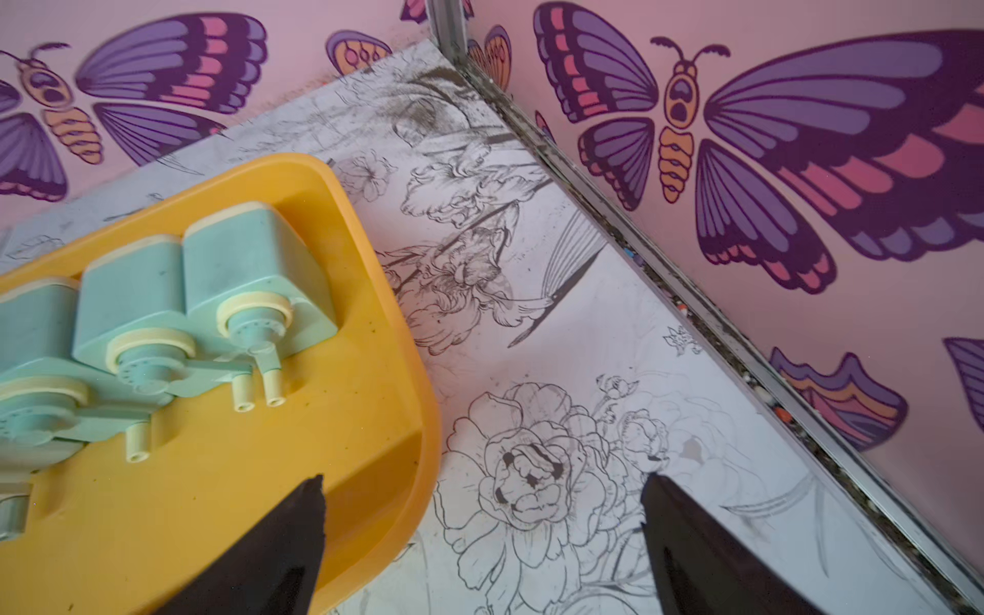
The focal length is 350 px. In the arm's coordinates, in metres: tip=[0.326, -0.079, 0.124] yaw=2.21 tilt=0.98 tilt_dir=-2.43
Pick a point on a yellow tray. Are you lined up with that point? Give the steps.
Yellow tray: at (128, 526)
Where the gripper would land, going straight down: (507, 506)
Error right in the image ≈ -0.233 m
Error up in the image ≈ -0.012 m
Image right, in the arm's axes = (cos(yaw), sin(yaw)) = (cos(2.21), sin(2.21)) = (-0.597, 0.803)
Image up, in the arm's axes = (-sin(yaw), cos(yaw)) = (-0.803, -0.597)
Move = error right * image right + error up * image up = -0.233 * (-0.597, 0.803) + (-0.012) * (-0.803, -0.597) = (0.149, -0.180) m
Goal = tip + move = (0.326, -0.079) + (0.149, -0.180) = (0.475, -0.259) m
Distance to move = sqrt(0.149^2 + (-0.180)^2) = 0.234 m
Lined up (within 0.02 m)? 0.234 >= 0.02, so no
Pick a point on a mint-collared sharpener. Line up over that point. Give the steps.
Mint-collared sharpener: at (258, 295)
Where the gripper would land, going straight down: (507, 506)
Error right in the image ≈ -0.128 m
Error up in the image ≈ 0.090 m
Image right, in the arm's axes = (cos(yaw), sin(yaw)) = (cos(2.21), sin(2.21)) = (-0.597, 0.803)
Image up, in the arm's axes = (-sin(yaw), cos(yaw)) = (-0.803, -0.597)
Move = error right * image right + error up * image up = -0.128 * (-0.597, 0.803) + 0.090 * (-0.803, -0.597) = (0.004, -0.157) m
Goal = tip + move = (0.326, -0.079) + (0.004, -0.157) = (0.330, -0.236) m
Distance to move = sqrt(0.004^2 + (-0.157)^2) = 0.157 m
Lined up to begin with (within 0.02 m)? 0.157 >= 0.02, so no
